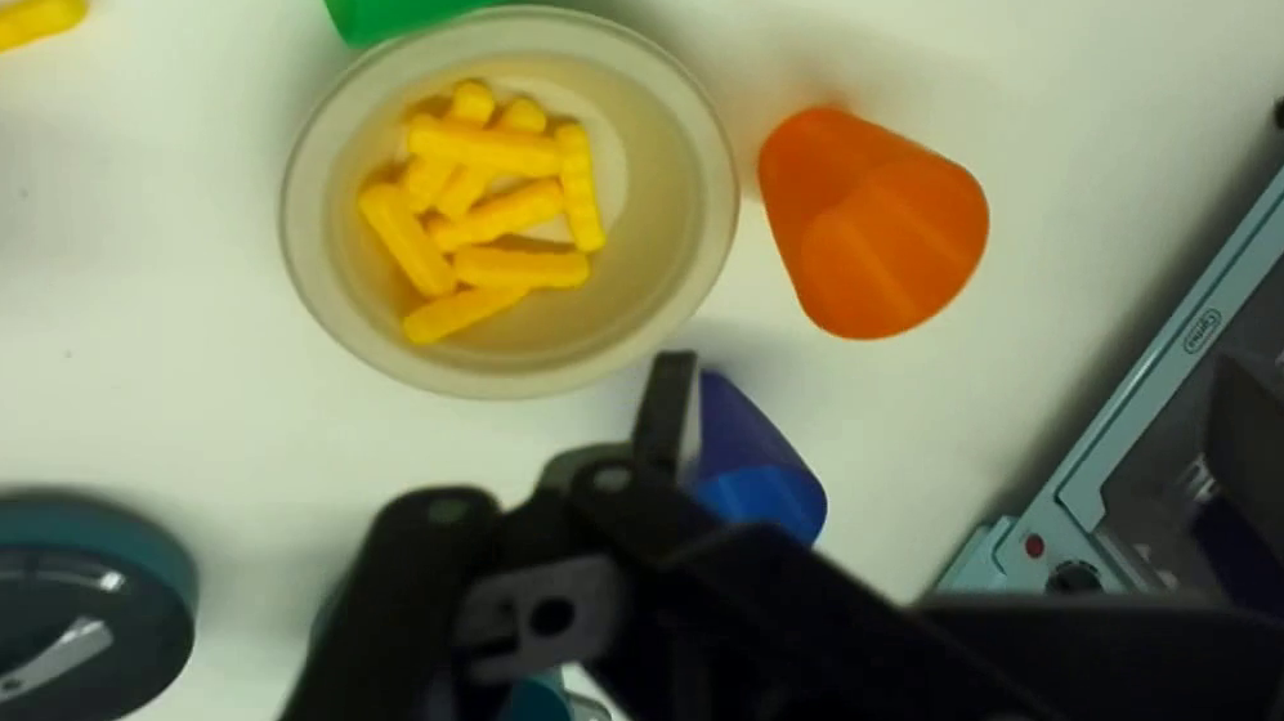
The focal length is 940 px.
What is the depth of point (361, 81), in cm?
29.4
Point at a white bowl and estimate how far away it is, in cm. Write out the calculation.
Position in the image: (550, 54)
Opposite edges: (292, 280), (722, 132)
Size in pixels = sqrt((722 - 292)**2 + (280 - 132)**2) = 455 px
Physical size ~ 15.6 cm
Distance = focal length * physical size / size in pixels = 940 * 15.6 / 455 = 32.2 cm
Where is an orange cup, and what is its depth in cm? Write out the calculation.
Position in the image: (848, 179)
Opposite edges: (812, 319), (903, 137)
Size in pixels = sqrt((903 - 812)**2 + (319 - 137)**2) = 203 px
Physical size ~ 7.4 cm
Distance = focal length * physical size / size in pixels = 940 * 7.4 / 203 = 34.3 cm
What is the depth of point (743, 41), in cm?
36.4
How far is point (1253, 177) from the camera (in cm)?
50.4
